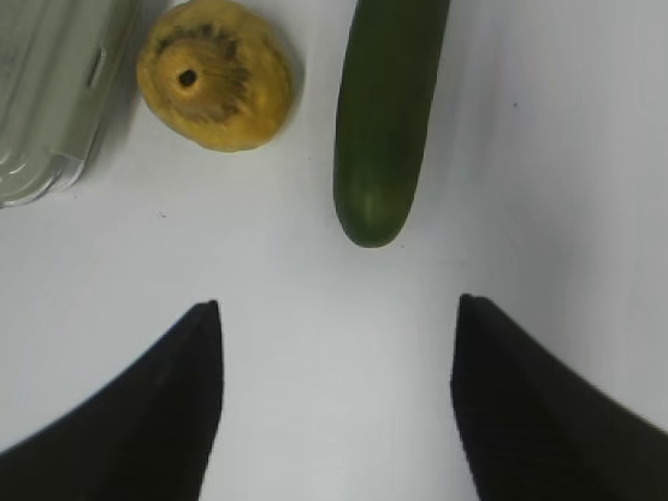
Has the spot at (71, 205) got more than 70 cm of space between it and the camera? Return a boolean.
False
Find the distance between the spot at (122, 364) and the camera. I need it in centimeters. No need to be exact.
About 31 cm from the camera.
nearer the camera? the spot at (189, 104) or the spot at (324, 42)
The spot at (189, 104) is in front.
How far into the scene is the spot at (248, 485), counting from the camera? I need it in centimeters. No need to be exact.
I'd estimate 30 cm.
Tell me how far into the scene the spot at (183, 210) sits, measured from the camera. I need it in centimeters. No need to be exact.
I'd say 31 cm.
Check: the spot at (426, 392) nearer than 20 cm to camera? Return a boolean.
False
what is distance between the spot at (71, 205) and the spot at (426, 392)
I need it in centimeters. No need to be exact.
Approximately 21 cm.
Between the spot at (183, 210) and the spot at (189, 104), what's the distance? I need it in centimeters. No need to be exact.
Around 9 cm, point to point.
